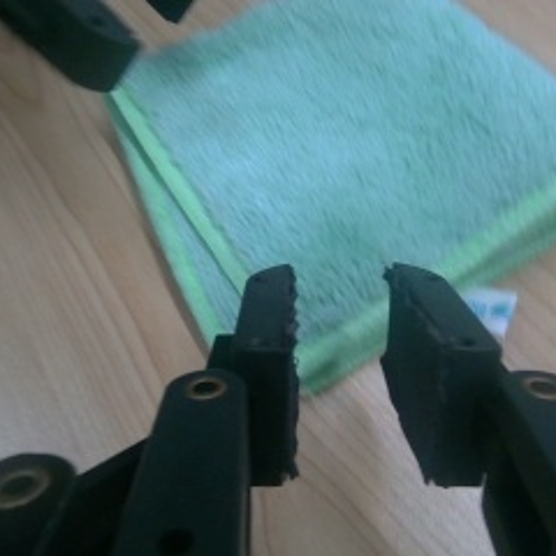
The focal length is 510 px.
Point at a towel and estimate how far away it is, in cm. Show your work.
Pixel: (350, 135)
Endpoints: (170, 263), (512, 47)
Apparent size = √((512 - 170)² + (263 - 47)²) = 404 px
Physical size ≈ 12.7 cm
Depth = focal length · physical size / apparent size = 510 · 12.7 / 404 = 16.0 cm
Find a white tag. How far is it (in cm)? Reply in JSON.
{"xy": [492, 302], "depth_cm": 15.0}
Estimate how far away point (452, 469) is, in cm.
7.5
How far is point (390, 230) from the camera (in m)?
0.144
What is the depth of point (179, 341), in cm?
15.0
